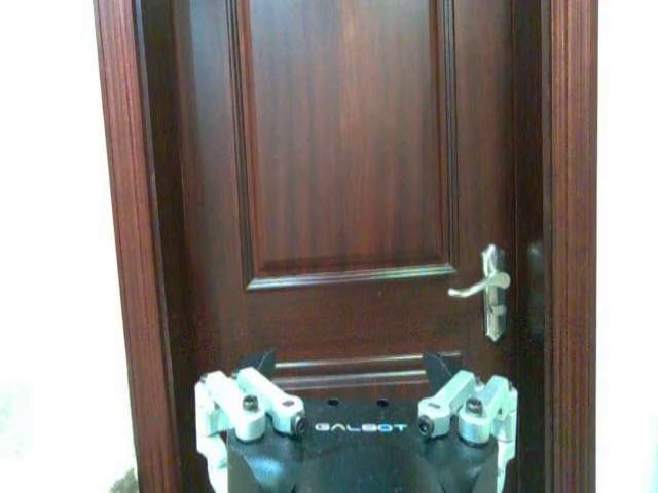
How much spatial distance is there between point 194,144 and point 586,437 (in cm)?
82.4

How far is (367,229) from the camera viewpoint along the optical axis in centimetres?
68.4

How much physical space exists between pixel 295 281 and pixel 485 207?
15.74 inches

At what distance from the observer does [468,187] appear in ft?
2.196

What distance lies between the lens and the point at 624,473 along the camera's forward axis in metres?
0.584

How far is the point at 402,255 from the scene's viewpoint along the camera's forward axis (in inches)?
26.92

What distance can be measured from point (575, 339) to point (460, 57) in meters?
0.438

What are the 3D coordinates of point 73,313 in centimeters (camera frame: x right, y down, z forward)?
(-49.0, 9.1, 61.9)

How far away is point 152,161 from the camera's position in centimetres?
59.5

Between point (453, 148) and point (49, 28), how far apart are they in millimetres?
766

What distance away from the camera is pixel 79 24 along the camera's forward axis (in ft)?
1.958

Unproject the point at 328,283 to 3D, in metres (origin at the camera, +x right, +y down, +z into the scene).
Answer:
(-0.014, 0.054, 0.688)

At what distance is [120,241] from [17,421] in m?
0.326

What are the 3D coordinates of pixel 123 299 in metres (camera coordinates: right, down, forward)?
(-0.379, 0.068, 0.596)

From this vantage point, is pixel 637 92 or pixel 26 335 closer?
pixel 637 92

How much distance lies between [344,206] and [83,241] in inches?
19.47

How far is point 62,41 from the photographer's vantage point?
59.9cm

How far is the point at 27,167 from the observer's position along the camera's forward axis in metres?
0.612

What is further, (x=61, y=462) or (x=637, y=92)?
(x=61, y=462)

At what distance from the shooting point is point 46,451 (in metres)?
0.616

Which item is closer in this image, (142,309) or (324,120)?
(142,309)
